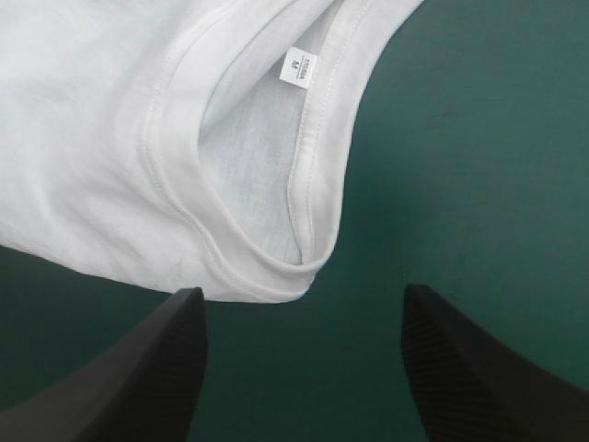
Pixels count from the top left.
(1) I'm about to grab the small white label seen at 297,69. How wide is it?
Solution: 14 mm
